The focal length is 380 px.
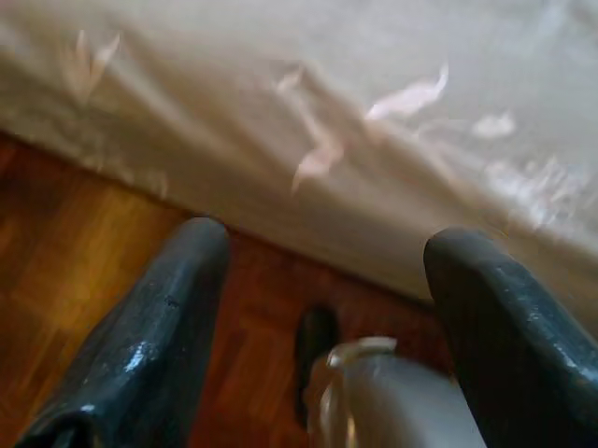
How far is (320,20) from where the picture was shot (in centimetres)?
27.6

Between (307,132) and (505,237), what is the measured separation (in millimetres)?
163

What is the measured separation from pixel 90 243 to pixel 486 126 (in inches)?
26.60

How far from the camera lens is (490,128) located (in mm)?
263

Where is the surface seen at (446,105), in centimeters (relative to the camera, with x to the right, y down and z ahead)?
(10.4, -8.7, 26.6)

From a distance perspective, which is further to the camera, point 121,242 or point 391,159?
point 121,242

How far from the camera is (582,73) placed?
26.8cm

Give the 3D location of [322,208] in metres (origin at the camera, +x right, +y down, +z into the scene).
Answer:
(0.017, -0.014, 0.296)

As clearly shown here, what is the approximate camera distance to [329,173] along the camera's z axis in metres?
0.28

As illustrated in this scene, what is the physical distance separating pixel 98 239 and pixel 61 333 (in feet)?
0.59

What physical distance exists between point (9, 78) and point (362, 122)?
29.6 centimetres

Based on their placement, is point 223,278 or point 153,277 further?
point 223,278

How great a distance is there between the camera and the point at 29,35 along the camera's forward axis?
288 mm

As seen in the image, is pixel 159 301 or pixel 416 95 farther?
pixel 416 95

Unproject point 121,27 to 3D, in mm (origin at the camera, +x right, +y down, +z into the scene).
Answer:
(-136, -151, 278)

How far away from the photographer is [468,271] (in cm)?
7.9

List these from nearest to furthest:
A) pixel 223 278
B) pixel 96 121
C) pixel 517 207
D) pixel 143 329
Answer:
pixel 143 329 < pixel 223 278 < pixel 517 207 < pixel 96 121

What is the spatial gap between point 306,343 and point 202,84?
489mm

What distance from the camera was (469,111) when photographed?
10.43 inches

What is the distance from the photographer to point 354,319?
664 millimetres

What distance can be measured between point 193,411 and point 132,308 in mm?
28

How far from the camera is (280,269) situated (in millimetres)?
677

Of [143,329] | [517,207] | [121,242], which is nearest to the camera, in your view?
[143,329]
